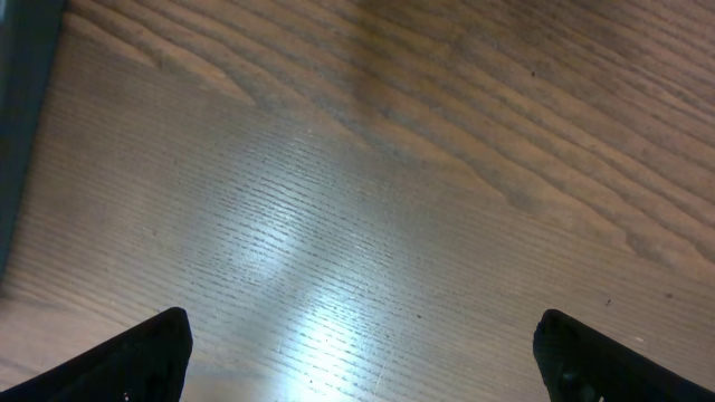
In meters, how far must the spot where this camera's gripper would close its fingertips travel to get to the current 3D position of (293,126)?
0.147

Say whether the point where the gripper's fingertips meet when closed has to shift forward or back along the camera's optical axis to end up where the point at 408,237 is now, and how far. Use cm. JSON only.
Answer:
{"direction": "forward", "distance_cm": 13.5}

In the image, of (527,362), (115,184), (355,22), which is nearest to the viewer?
(355,22)

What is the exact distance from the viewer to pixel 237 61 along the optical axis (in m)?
0.204

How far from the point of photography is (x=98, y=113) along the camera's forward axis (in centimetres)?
21.5

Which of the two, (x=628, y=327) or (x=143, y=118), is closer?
(x=143, y=118)

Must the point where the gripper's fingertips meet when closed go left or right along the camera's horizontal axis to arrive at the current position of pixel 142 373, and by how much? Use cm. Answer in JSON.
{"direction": "left", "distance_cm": 4.8}

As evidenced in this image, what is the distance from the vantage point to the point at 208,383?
268mm

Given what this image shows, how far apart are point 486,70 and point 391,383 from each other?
0.219 m

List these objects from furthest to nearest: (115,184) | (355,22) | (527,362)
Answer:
(527,362) → (115,184) → (355,22)

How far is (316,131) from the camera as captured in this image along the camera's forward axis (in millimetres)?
214

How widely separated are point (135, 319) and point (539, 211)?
28.2 cm

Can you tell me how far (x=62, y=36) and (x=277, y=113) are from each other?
12.8cm

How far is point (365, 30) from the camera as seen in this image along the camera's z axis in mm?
198

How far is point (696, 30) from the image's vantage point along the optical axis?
7.57 inches

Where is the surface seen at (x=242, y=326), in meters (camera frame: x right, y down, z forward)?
(-0.082, 0.087, 0.253)

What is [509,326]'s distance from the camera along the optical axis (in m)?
0.247

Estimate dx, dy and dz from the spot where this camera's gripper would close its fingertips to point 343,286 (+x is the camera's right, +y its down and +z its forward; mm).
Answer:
(-10, 23, 147)

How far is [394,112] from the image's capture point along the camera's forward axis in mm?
209

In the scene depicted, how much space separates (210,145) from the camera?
21.8 centimetres

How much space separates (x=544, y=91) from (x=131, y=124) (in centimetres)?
24.2

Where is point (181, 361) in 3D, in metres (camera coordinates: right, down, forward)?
(-0.049, 0.044, 0.098)

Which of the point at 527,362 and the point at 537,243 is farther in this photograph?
the point at 527,362

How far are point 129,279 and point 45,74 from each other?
135 millimetres

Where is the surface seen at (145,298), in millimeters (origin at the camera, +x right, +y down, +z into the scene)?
(-149, 67, 250)

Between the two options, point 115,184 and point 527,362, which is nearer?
point 115,184
